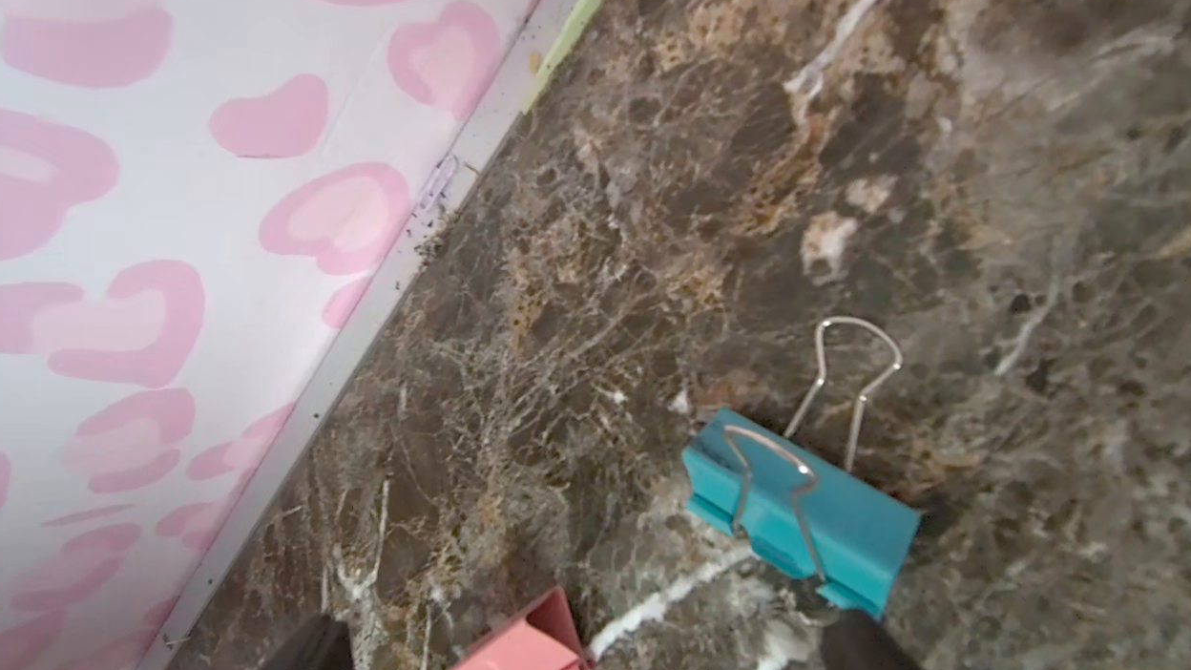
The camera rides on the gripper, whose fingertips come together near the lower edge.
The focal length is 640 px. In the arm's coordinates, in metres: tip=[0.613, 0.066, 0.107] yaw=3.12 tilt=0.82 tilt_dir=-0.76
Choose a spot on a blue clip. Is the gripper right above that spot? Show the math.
Blue clip: pixel (815, 520)
Spot straight below the gripper: (767, 532)
Error right in the image: about 0.012 m
Error up in the image: about 0.004 m
Image right, in the arm's axes = (cos(yaw), sin(yaw)) = (cos(3.12), sin(3.12)) = (-1.000, 0.022)
Image up, in the arm's axes = (-sin(yaw), cos(yaw)) = (-0.022, -1.000)
Move = error right * image right + error up * image up = 0.012 * (-1.000, 0.022) + 0.004 * (-0.022, -1.000) = (-0.012, -0.004) m
Goal = tip + move = (0.613, 0.066) + (-0.012, -0.004) = (0.601, 0.062) m
Distance to move = sqrt((-0.012)^2 + (-0.004)^2) = 0.013 m
Lined up (within 0.02 m)? 0.013 < 0.02, so yes
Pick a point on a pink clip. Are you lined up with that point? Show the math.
Pink clip: pixel (529, 659)
Spot straight below the gripper: (767, 532)
Error right in the image: about -0.078 m
Error up in the image: about -0.053 m
Image right, in the arm's axes = (cos(yaw), sin(yaw)) = (cos(3.12), sin(3.12)) = (-1.000, 0.022)
Image up, in the arm's axes = (-sin(yaw), cos(yaw)) = (-0.022, -1.000)
Move = error right * image right + error up * image up = -0.078 * (-1.000, 0.022) + (-0.053) * (-0.022, -1.000) = (0.079, 0.051) m
Goal = tip + move = (0.613, 0.066) + (0.079, 0.051) = (0.692, 0.117) m
Distance to move = sqrt(0.079^2 + 0.051^2) = 0.094 m
Lined up (within 0.02 m)? 0.094 >= 0.02, so no
